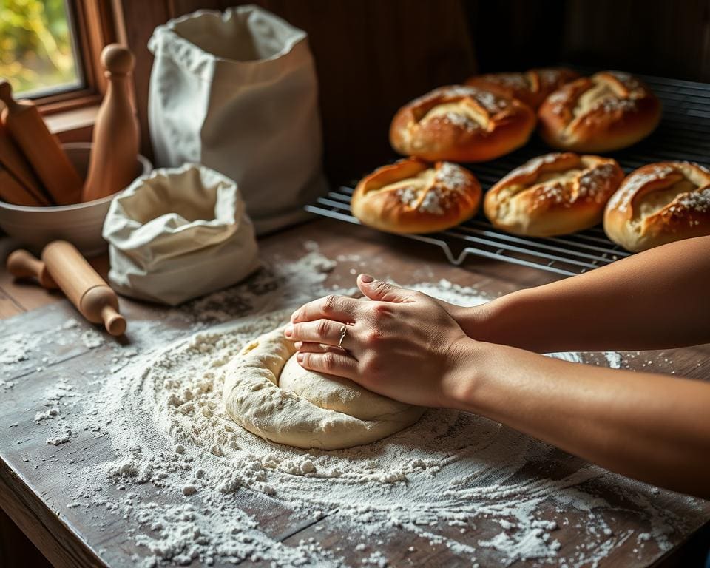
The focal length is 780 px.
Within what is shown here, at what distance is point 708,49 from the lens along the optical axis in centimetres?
176

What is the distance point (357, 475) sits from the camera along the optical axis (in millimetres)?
869

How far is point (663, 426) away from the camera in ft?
2.39

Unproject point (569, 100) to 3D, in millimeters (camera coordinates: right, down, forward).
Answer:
(439, -377, 1593)

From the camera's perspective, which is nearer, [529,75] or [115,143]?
[115,143]

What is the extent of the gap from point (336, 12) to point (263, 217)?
1.70 feet

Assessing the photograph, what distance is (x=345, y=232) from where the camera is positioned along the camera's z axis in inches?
59.3

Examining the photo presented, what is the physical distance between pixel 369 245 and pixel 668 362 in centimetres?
59

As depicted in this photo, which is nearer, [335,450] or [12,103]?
[335,450]

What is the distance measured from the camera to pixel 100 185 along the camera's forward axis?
1406mm

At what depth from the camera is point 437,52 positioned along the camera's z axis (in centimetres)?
191

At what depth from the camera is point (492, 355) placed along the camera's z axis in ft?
2.86

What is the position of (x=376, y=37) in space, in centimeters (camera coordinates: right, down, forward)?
(5, -57, 180)

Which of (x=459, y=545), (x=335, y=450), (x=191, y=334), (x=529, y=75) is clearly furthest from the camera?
(x=529, y=75)

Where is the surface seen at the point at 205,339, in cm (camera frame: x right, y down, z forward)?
(-22, 8, 116)

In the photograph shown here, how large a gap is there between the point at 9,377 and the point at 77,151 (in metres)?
0.59

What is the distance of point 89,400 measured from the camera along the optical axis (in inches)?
40.6

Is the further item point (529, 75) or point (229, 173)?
point (529, 75)

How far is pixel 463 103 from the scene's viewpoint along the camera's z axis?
158 centimetres

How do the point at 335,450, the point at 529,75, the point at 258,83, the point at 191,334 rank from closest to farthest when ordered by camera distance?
the point at 335,450 < the point at 191,334 < the point at 258,83 < the point at 529,75

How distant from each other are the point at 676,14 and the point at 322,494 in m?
1.49

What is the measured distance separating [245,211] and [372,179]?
245mm

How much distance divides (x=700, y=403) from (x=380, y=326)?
0.37 meters
